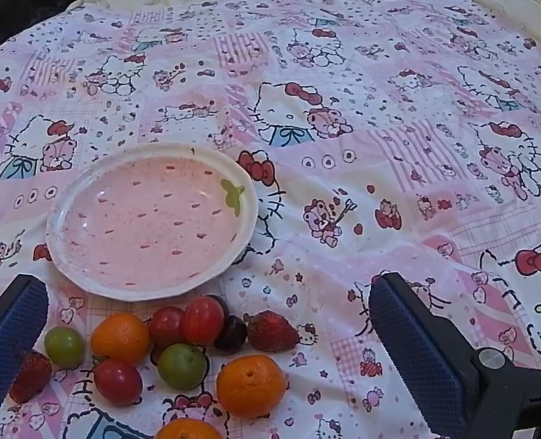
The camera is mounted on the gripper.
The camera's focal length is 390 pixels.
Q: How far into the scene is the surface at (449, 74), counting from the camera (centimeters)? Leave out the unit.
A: 53
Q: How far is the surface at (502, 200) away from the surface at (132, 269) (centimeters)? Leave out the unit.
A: 36
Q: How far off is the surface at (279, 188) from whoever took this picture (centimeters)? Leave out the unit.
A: 39
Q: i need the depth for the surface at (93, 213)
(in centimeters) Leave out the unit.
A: 37
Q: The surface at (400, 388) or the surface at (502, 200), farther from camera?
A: surface at (502, 200)
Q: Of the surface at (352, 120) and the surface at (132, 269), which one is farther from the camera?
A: surface at (352, 120)
